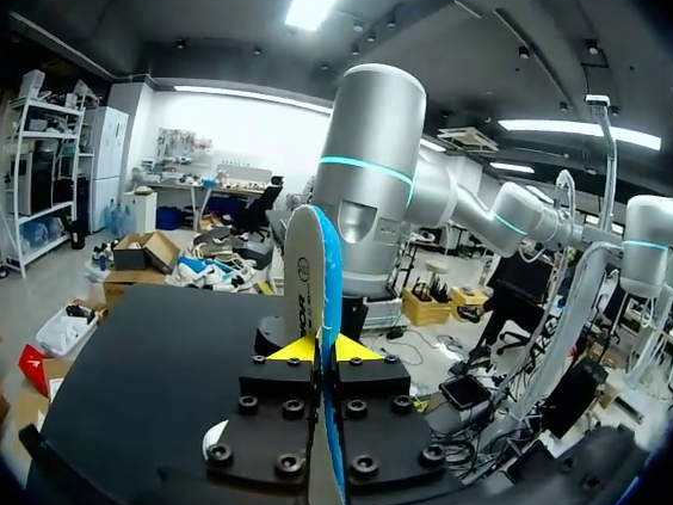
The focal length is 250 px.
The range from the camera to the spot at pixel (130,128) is 111.7 in.
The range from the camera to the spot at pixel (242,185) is 164.0 in.
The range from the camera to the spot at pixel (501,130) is 153.5 in.
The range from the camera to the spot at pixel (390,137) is 7.9 in.
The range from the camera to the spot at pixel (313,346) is 3.9 in.
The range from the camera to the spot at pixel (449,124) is 187.0 in.
